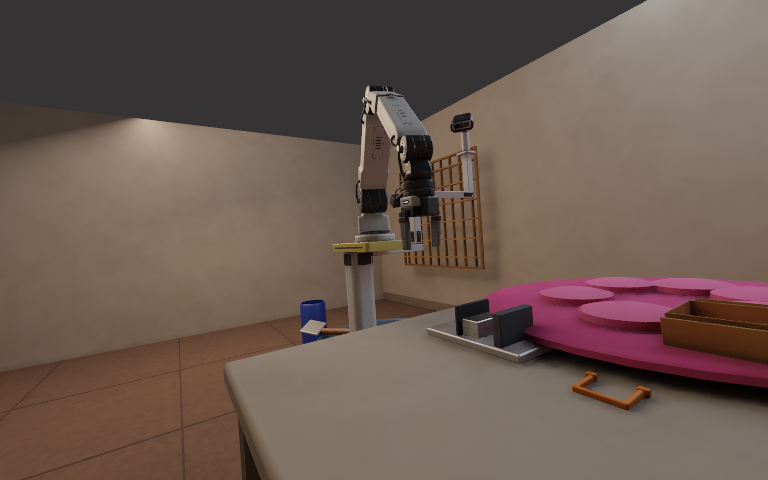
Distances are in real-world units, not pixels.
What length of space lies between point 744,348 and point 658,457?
259 millimetres

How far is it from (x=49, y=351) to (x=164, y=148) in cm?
242.1

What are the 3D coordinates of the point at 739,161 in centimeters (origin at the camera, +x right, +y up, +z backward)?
(218.2, 48.2, -195.7)

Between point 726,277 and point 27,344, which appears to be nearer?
point 726,277

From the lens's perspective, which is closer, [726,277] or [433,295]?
[726,277]

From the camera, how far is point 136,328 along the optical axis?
3.612 metres

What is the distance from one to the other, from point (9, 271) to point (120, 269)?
0.836 m

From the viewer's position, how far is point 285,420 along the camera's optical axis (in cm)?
45.0

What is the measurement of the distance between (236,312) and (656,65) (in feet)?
15.875

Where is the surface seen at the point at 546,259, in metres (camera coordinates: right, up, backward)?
(1.536, -0.184, -3.014)

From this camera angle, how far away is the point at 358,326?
1.148m

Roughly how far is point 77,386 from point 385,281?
12.413 ft

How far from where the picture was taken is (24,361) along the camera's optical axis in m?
3.130

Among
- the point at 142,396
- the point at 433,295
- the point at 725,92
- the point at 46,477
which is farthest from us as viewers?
the point at 433,295

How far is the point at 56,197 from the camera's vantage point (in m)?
3.291

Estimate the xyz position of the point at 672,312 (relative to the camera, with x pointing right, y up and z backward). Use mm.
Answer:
(502, -126, -555)

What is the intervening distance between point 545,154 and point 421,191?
283.4 centimetres

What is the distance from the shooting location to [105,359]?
3.210 m

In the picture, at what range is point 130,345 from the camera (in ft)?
11.738

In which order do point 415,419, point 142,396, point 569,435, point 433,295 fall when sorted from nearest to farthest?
point 569,435 < point 415,419 < point 142,396 < point 433,295

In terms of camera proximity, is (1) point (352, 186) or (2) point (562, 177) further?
(1) point (352, 186)

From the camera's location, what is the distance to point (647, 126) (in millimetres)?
2321

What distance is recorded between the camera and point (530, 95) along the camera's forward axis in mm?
3050
